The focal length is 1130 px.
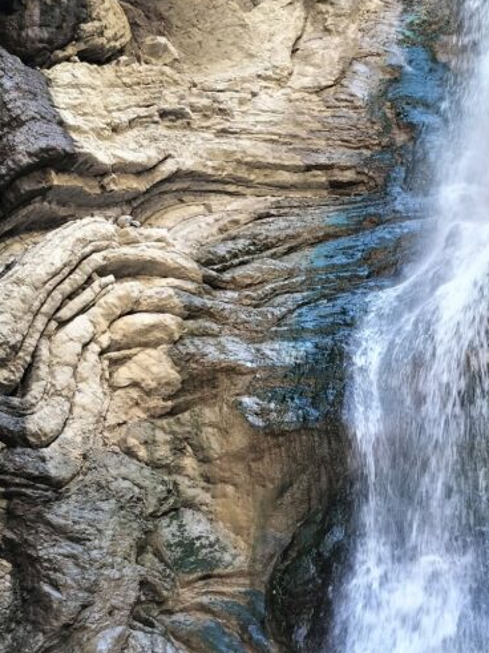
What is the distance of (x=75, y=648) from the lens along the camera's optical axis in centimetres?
848

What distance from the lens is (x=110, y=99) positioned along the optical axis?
38.5 ft

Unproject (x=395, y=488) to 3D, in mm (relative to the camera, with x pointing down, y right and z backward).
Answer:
(1334, 1237, -9329)

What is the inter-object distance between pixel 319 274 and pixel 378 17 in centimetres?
446

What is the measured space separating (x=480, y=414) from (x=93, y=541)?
3.24 metres

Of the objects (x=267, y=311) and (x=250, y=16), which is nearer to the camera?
(x=267, y=311)

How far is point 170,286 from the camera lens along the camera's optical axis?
34.4ft

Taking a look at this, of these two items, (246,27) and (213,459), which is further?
(246,27)

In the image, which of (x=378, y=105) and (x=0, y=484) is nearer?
(x=0, y=484)

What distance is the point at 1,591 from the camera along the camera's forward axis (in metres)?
8.54

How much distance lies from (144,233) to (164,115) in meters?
1.71

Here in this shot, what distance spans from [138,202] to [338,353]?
278 cm

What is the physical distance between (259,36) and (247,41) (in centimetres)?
17

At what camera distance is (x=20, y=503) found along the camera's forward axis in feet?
29.0

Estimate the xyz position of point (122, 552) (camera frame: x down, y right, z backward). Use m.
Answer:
(1.80, -0.97, -8.95)

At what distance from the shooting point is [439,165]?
1259 cm

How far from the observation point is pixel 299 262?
11.3 metres

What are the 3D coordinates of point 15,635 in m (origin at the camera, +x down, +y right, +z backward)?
(2.31, -1.72, -8.39)

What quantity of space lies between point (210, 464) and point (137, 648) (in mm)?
1717

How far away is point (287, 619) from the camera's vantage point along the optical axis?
908cm

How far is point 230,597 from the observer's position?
9160 millimetres

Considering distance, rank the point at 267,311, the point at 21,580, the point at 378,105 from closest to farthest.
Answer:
the point at 21,580 < the point at 267,311 < the point at 378,105

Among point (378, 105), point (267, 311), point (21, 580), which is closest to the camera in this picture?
point (21, 580)
